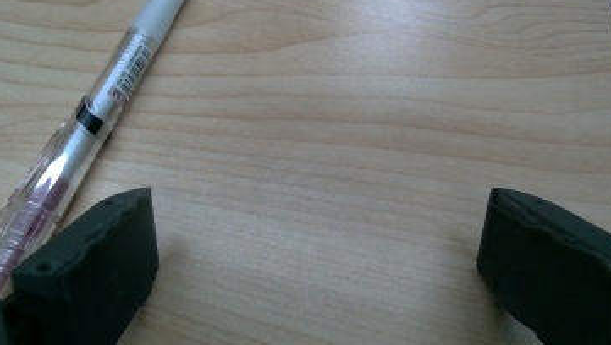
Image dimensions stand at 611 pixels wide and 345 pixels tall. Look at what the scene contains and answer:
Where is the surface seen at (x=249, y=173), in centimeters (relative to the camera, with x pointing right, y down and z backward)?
(-1.7, 0.0, -11.2)

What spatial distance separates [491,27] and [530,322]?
0.376 feet

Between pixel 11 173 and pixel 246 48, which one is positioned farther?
pixel 246 48

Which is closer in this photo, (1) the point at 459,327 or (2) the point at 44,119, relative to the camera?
(1) the point at 459,327

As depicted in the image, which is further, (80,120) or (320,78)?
(320,78)

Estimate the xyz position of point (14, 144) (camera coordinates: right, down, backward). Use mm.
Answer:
(-93, -9, -113)

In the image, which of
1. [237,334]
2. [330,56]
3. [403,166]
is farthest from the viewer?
[330,56]

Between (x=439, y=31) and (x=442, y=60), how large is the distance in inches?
0.60

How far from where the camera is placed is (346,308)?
9.4 centimetres

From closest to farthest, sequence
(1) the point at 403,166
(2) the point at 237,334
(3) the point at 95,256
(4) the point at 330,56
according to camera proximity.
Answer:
(3) the point at 95,256 → (2) the point at 237,334 → (1) the point at 403,166 → (4) the point at 330,56

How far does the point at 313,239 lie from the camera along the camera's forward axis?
0.336 ft

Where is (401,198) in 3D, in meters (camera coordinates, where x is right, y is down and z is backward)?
(0.028, 0.008, -0.110)

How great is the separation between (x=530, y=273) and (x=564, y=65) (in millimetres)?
99

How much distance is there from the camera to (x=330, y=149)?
0.117 meters

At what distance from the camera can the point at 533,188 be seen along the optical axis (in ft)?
0.371

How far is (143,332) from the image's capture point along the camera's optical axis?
0.291ft

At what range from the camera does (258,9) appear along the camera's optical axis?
0.485 ft

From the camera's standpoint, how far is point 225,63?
0.133 metres

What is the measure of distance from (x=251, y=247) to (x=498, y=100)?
0.317 ft

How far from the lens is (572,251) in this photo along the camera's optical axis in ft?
0.214

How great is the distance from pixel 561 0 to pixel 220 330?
0.584ft

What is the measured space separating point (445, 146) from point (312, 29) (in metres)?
0.067

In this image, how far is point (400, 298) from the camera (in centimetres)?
9.6
